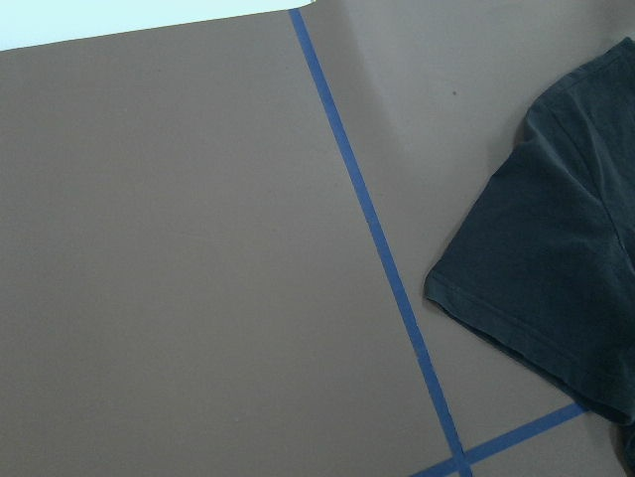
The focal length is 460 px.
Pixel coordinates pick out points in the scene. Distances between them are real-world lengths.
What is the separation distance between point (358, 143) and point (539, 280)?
18.9 cm

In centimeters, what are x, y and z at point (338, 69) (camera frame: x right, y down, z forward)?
(1.9, -15.3, 41.1)

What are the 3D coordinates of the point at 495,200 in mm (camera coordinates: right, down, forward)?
(153, -35, 398)

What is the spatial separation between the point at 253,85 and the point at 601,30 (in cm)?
37.7

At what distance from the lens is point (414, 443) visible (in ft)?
1.086

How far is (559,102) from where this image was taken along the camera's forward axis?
0.434 metres

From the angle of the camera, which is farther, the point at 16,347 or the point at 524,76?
the point at 524,76

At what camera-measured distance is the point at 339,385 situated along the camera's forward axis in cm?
33.3

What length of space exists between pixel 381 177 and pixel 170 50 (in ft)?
0.678

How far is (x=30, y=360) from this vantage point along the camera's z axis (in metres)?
0.303

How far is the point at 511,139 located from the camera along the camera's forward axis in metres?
0.423

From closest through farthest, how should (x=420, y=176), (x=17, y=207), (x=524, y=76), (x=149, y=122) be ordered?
(x=17, y=207)
(x=149, y=122)
(x=420, y=176)
(x=524, y=76)

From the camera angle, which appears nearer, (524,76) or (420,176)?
(420,176)

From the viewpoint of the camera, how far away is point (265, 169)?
1.219 ft

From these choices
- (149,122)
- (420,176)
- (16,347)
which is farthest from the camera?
(420,176)

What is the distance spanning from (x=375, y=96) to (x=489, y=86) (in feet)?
0.379

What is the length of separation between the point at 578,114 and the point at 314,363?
33.7 centimetres

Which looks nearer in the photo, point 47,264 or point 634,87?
point 47,264

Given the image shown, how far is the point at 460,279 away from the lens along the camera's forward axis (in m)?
0.371

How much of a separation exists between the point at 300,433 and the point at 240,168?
0.667 ft

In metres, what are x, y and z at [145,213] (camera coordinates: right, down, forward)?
(-0.129, -0.021, 0.344)

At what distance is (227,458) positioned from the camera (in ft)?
1.008

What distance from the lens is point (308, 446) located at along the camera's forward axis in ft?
1.043
